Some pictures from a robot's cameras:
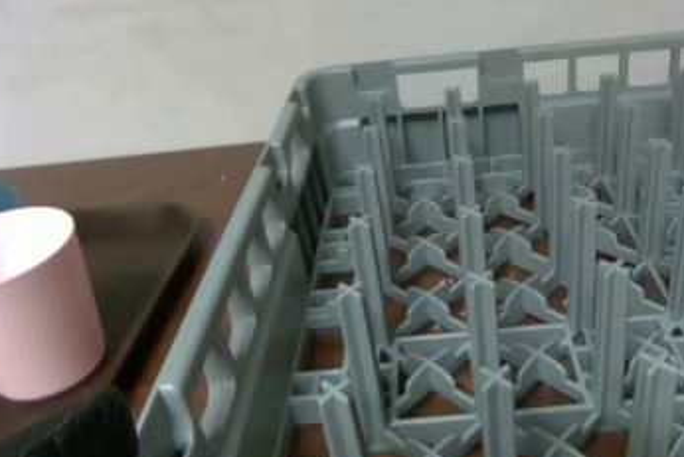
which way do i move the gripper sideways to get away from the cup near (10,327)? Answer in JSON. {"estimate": "right"}
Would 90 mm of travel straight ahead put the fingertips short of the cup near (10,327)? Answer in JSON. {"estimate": true}
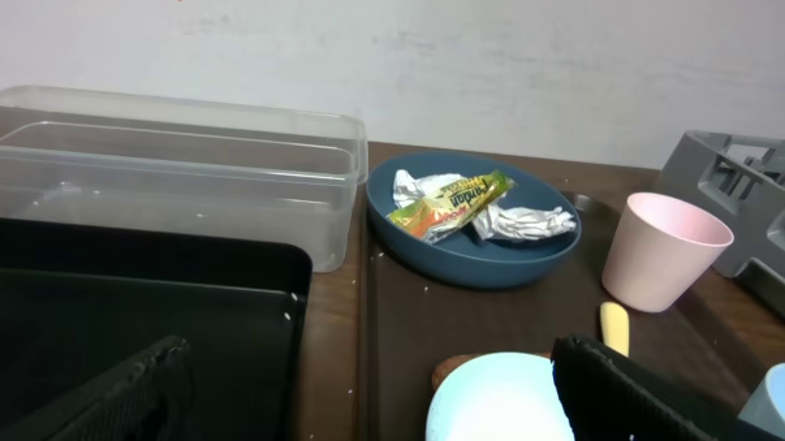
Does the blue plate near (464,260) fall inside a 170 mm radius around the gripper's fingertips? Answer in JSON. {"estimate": false}
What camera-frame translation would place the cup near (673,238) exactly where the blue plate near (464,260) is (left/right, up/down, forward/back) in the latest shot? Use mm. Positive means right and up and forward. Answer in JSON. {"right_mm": -153, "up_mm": -19, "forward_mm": 22}
